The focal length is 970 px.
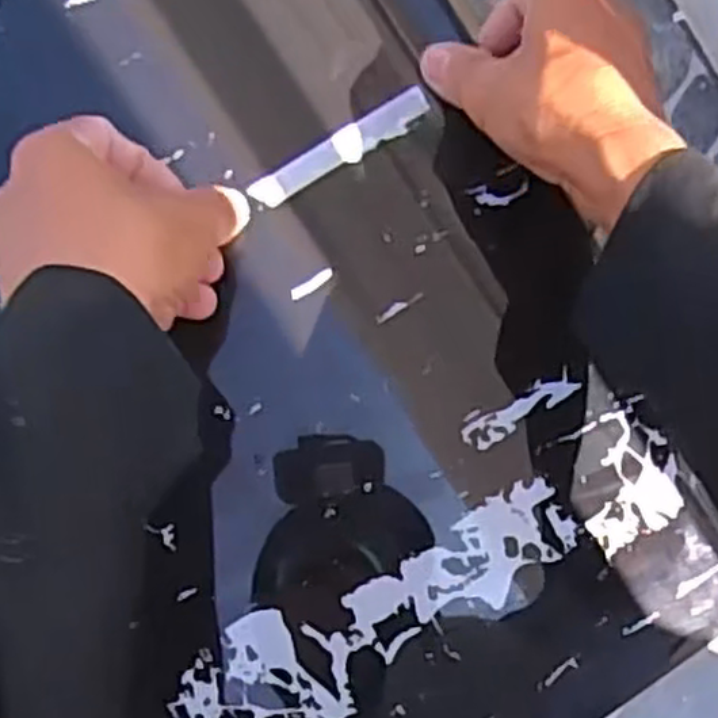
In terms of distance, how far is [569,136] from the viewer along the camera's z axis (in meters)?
0.382

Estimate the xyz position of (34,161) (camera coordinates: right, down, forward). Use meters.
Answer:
(-0.119, -0.070, 0.396)

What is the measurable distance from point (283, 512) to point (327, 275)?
496mm

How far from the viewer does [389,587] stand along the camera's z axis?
17.61 inches

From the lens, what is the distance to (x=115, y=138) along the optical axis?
17.18 inches

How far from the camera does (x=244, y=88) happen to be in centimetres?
47.2

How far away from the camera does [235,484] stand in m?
0.900

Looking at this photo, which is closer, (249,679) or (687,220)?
(687,220)

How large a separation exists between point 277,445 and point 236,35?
487 millimetres

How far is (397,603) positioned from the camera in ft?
1.465

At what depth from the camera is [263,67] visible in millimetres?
474

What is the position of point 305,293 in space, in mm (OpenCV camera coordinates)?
(-22, -27, 460)

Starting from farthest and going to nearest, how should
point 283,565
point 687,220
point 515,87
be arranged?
1. point 283,565
2. point 515,87
3. point 687,220

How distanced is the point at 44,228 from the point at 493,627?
0.838ft

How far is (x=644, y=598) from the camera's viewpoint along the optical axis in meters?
0.451

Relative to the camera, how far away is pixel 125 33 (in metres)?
0.473

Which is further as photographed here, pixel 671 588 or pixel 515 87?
pixel 671 588

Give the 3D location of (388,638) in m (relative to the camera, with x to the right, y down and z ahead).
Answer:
(0.014, 0.133, 0.444)

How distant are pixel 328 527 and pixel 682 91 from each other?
57.0 cm

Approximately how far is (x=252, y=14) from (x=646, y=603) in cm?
32.7

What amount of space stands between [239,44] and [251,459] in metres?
0.489

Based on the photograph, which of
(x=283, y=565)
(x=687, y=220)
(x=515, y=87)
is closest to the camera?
(x=687, y=220)
